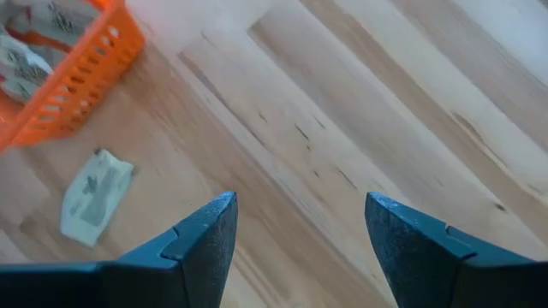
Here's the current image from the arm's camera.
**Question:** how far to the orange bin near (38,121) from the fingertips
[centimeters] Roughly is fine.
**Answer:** Distance is 15 cm.

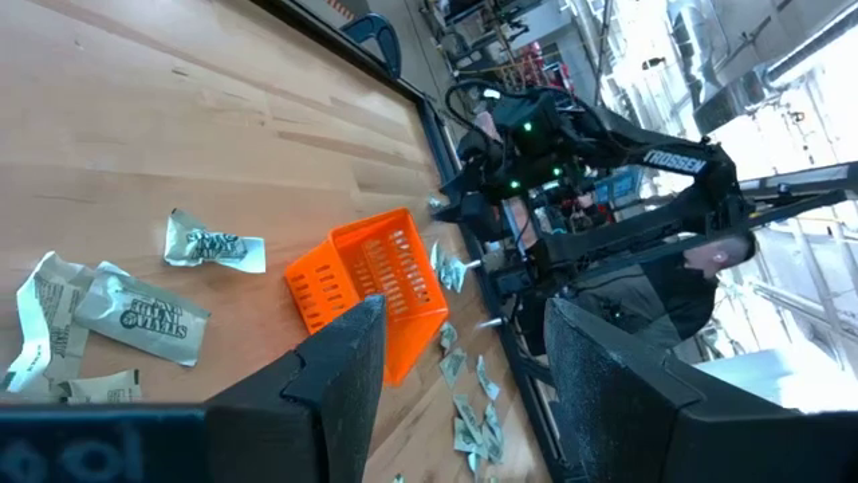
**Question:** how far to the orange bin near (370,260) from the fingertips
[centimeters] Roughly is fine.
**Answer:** Distance is 32 cm.

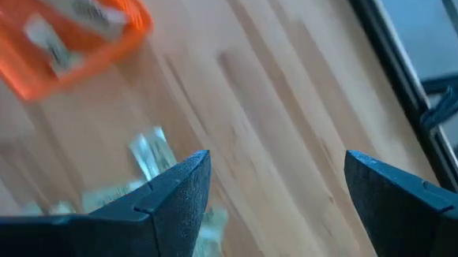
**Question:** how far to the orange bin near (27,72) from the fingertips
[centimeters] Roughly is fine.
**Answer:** Distance is 22 cm.

